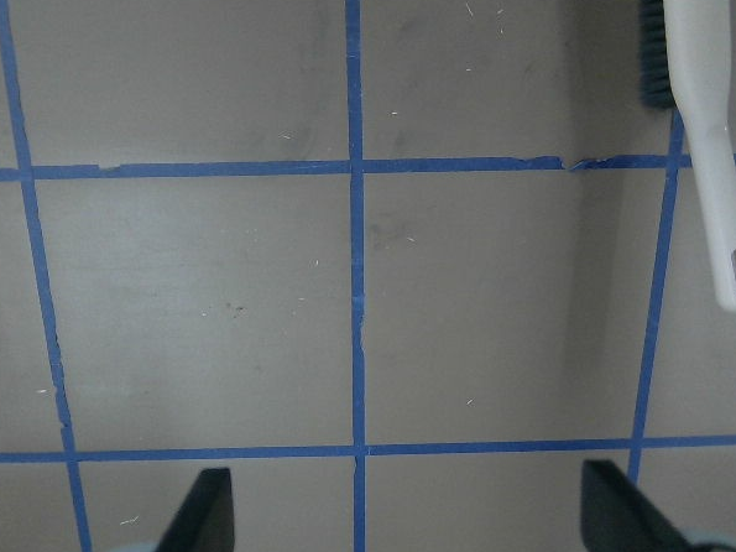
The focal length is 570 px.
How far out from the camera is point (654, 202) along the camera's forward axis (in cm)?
43.9

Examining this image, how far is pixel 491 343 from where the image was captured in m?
0.468

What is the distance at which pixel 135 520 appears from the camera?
0.506m

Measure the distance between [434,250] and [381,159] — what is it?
3.20 inches

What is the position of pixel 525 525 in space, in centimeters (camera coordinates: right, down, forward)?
(14.1, 22.4, 51.9)

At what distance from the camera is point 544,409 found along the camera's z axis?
0.486m

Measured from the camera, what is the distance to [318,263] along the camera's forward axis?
0.444m

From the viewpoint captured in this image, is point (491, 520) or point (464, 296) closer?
point (464, 296)

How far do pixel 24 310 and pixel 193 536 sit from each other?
0.410m

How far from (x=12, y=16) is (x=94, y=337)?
0.239 metres

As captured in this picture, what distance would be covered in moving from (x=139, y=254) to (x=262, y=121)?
0.140m

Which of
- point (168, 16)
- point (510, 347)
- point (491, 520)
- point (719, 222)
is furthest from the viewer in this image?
point (491, 520)

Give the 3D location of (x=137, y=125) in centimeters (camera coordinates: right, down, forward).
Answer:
(-16.6, -10.9, 41.1)

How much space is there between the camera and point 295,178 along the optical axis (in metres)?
0.426

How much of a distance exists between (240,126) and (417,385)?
0.811 ft

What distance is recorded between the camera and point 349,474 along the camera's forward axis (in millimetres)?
499

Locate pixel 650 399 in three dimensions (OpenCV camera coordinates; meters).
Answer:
(0.237, 0.103, 0.486)

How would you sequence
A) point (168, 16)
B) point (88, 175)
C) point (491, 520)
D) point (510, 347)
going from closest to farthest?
point (168, 16) → point (88, 175) → point (510, 347) → point (491, 520)

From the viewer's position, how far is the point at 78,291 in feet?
1.460

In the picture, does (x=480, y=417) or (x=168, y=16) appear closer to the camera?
(x=168, y=16)

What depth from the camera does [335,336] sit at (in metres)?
0.462

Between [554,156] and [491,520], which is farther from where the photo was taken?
[491,520]

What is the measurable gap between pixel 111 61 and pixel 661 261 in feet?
1.428
